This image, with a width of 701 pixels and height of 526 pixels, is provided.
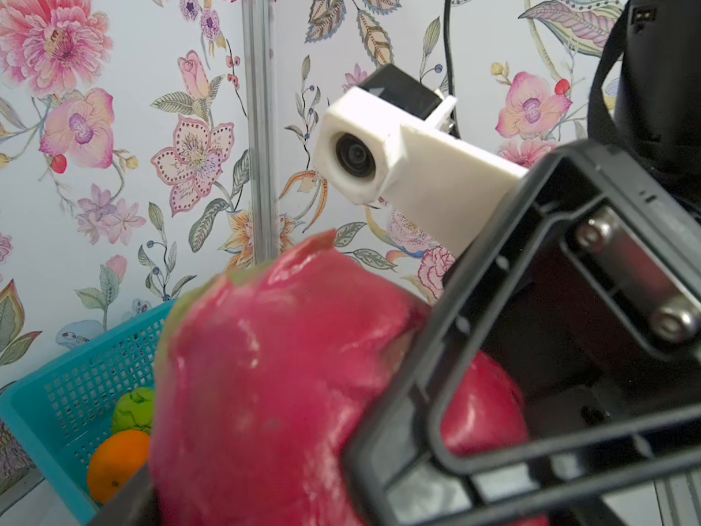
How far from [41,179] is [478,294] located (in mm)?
568

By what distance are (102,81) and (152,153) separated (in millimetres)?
114

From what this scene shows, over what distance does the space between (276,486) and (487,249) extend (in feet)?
0.176

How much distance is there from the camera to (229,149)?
709 millimetres

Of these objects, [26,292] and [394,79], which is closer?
[394,79]

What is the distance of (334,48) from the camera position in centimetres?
62.5

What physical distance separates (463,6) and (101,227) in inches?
23.09

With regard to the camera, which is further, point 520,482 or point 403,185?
point 403,185

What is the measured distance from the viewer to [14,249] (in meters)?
0.468

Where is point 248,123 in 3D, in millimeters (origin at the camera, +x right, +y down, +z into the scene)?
(-196, -253, 731)

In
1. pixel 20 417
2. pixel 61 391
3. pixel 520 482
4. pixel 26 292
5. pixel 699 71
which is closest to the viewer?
pixel 520 482

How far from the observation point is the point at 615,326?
0.080 m

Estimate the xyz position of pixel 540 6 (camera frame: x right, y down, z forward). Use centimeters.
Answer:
(25.0, -31.4, 47.6)

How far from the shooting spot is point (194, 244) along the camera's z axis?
0.707 metres

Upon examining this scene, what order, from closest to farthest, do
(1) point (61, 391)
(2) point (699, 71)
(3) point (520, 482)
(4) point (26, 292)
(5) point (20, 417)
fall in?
(3) point (520, 482) → (2) point (699, 71) → (5) point (20, 417) → (4) point (26, 292) → (1) point (61, 391)

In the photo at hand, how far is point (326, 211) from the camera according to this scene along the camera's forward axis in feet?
2.496

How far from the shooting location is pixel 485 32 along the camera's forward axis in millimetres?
516

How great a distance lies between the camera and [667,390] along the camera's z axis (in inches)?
2.97

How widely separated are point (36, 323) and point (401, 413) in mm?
612

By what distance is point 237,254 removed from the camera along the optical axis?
81.8 cm

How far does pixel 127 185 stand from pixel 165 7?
244mm

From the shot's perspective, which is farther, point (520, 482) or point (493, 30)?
point (493, 30)

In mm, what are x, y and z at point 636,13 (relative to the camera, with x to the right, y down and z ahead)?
(108, -88, 136)
